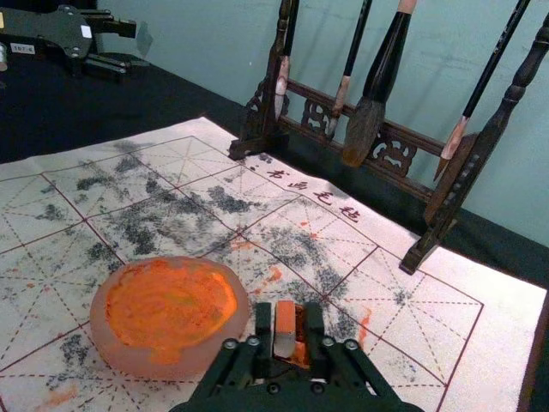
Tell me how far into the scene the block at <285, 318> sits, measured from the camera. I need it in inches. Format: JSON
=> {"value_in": 5.9}
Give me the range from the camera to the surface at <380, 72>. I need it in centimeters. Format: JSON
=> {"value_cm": 29.7}
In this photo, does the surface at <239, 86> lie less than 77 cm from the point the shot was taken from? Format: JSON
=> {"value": true}
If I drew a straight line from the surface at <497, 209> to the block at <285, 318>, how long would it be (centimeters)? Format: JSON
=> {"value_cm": 36.9}
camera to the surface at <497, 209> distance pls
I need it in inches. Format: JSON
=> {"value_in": 15.9}
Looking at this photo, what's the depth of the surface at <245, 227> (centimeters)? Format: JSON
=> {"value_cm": 33.1}
